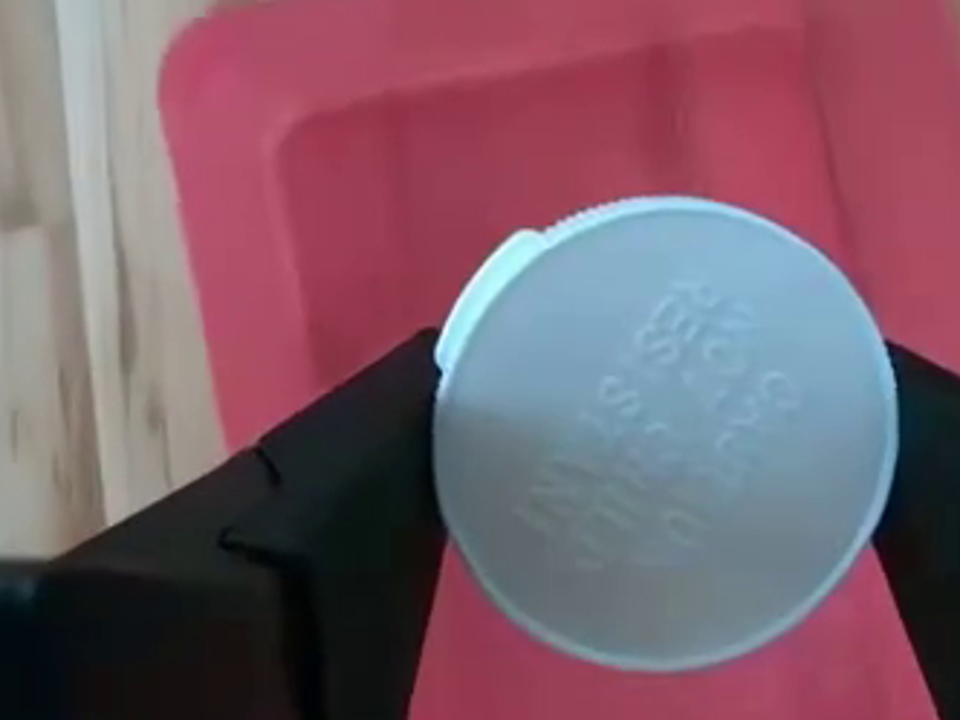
(1) In this image, is the white cap @ [669, 406] narrower than 3.8 inches? (Y/N)
Solution: Y
(2) Camera distance of the white cap @ [669, 406]? Reply in plain English.
Solution: The distance between the lens and the white cap @ [669, 406] is 3.5 inches.
